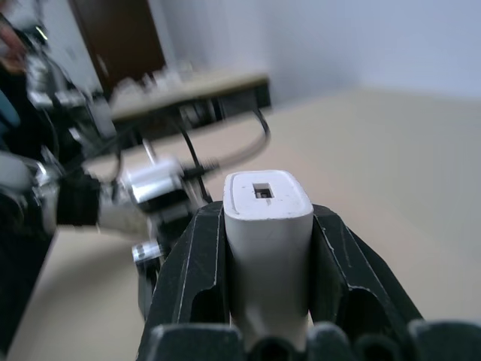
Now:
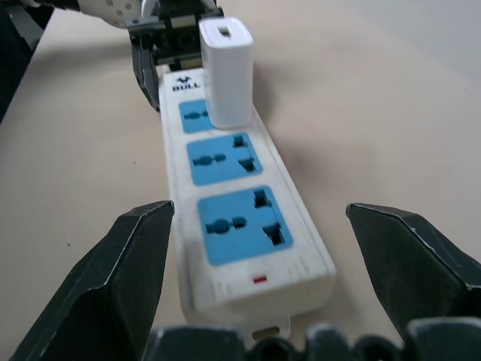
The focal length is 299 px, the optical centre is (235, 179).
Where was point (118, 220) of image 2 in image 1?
on the gripper
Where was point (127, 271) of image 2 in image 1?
on the gripper
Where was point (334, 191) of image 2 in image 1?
out of view
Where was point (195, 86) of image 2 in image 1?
hidden
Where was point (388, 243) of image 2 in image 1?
on the gripper
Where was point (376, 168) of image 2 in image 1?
out of view
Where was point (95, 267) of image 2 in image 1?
on the gripper
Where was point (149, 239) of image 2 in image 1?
on the gripper
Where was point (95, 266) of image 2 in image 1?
on the gripper
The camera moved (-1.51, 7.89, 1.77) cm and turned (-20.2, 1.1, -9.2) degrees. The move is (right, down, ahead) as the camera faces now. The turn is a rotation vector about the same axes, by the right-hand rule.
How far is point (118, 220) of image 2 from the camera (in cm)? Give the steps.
Match in image 1: it moves with the camera, so can't triangulate
Estimated depth ≈ 7.7 cm
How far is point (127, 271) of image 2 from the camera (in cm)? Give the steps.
Match in image 1: it moves with the camera, so can't triangulate
Estimated depth ≈ 6.4 cm
